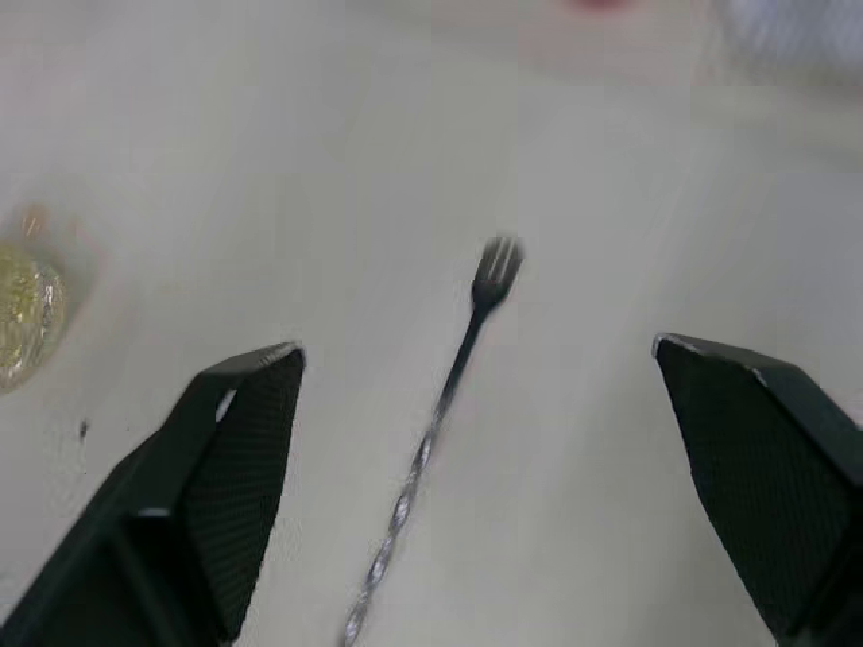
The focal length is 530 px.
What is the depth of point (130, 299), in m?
0.23
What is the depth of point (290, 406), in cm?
9.4
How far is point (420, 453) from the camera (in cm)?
18.8
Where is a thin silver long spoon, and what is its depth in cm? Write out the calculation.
Location: (502, 255)
Edge pixels: (380, 583), (509, 238)
Size in the image = sqrt((509 - 380)^2 + (583 - 238)^2) = 368 px
Physical size ≈ 13.4 cm
Distance from the camera = focal length * physical size / size in the image = 530 * 13.4 / 368 = 19.3 cm
